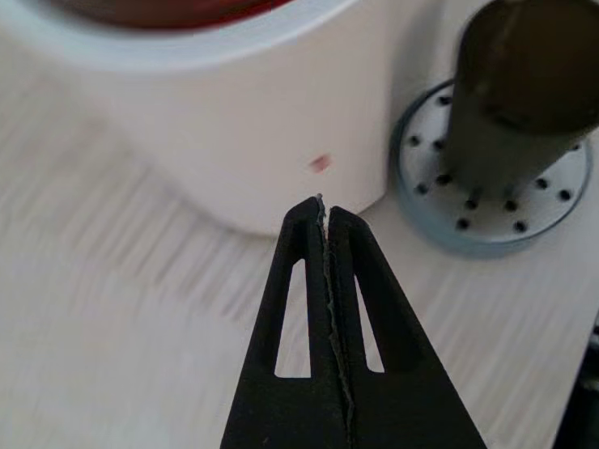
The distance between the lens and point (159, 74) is 7.4 in.
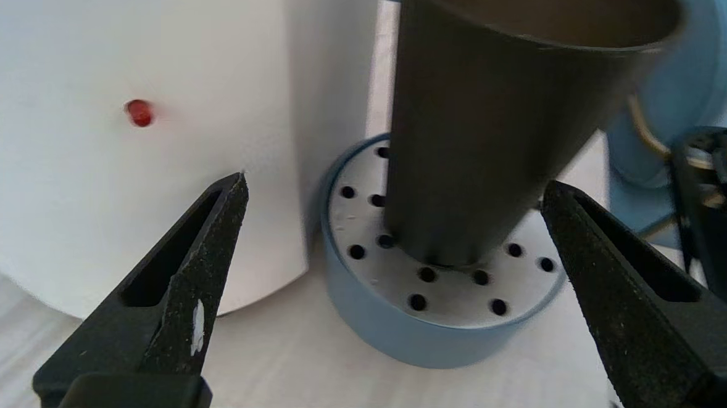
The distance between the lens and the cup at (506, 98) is 4.2 in.
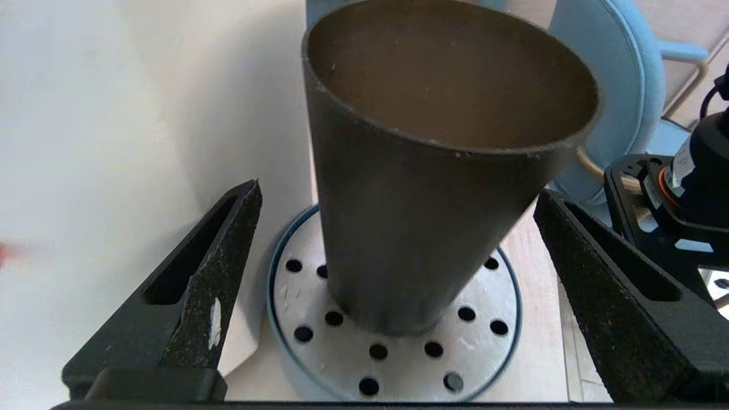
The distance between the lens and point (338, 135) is 3.4 in.
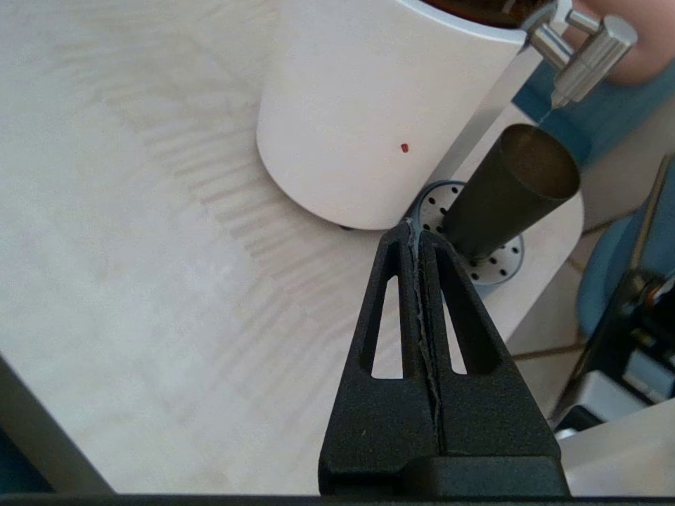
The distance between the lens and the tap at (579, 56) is 11.5 in.
